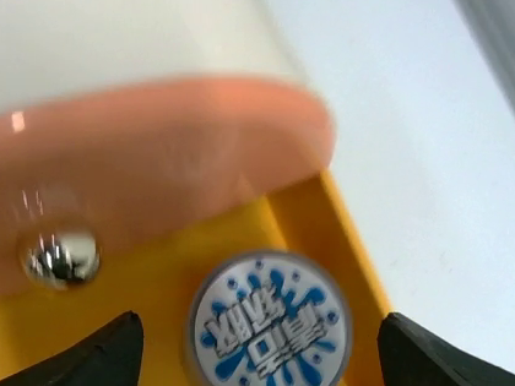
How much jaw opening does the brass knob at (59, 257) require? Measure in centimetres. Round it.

Close to 2cm.

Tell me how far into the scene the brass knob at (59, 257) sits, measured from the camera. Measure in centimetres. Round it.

Maybe 13cm.

